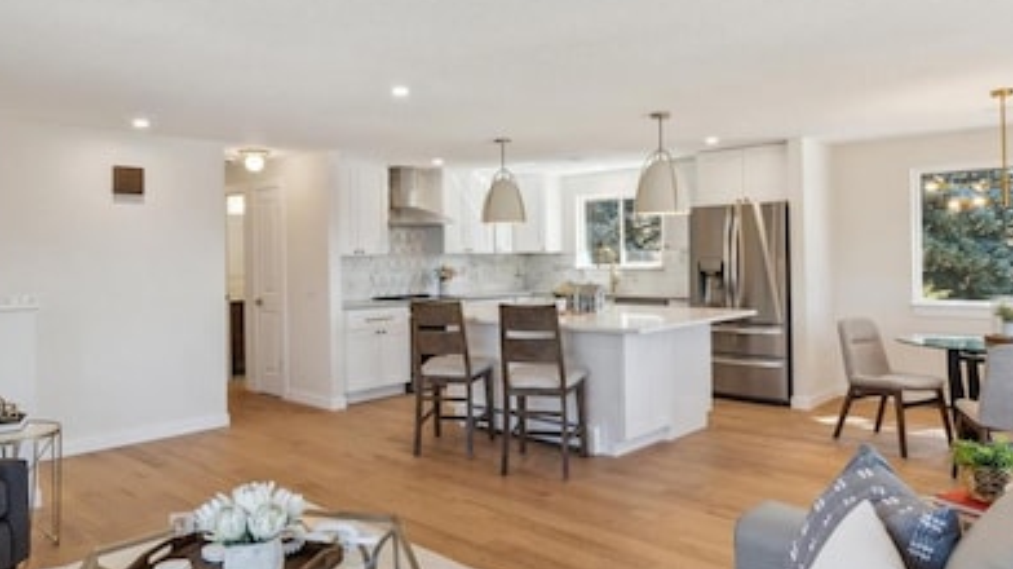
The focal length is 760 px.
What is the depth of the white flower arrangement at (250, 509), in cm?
202.9
